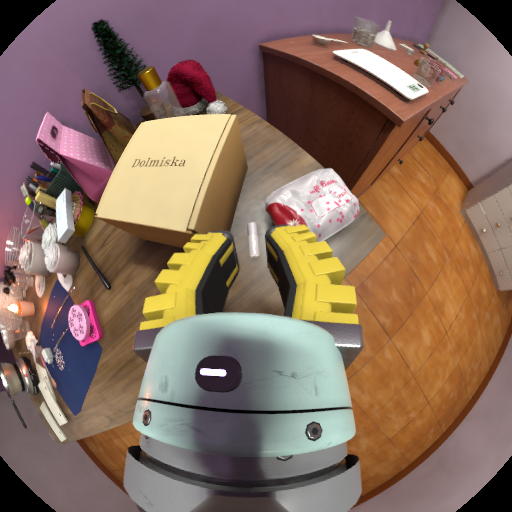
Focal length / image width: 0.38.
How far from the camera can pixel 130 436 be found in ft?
2.74

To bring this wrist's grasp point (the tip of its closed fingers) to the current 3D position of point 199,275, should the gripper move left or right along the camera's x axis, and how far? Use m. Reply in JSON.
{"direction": "left", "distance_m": 0.023}

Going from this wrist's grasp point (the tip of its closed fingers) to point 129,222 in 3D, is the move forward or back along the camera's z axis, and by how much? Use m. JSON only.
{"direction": "forward", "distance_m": 0.038}

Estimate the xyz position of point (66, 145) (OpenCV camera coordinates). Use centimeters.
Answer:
(-30.4, -17.7, 17.0)

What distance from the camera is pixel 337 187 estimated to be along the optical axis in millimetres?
215

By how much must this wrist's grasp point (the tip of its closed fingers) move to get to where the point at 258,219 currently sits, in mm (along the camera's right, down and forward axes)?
(6, -50, 138)

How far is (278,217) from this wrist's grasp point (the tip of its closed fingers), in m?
0.12

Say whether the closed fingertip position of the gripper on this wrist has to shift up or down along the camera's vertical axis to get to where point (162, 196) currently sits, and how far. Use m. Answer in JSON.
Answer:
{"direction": "up", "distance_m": 0.055}

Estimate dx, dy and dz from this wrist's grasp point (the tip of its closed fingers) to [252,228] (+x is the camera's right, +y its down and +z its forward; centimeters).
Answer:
(-0.2, -3.6, 12.3)

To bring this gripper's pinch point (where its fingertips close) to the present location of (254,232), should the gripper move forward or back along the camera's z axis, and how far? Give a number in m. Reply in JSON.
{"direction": "forward", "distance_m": 0.122}

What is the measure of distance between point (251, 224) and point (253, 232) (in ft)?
0.04

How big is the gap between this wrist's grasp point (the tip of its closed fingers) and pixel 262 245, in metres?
0.13

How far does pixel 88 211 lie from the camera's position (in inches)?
10.58

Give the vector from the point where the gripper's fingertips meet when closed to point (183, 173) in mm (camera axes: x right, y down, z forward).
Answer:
(-63, -77, 41)

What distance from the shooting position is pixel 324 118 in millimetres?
398

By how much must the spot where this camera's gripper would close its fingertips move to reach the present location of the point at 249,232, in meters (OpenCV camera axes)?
(-0.005, -0.031, 0.124)

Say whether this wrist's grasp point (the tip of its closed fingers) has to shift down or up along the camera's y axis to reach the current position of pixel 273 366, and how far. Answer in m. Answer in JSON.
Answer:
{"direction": "down", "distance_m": 0.021}

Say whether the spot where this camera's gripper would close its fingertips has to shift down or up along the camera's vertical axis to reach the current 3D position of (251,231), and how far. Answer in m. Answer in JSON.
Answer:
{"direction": "up", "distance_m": 0.032}
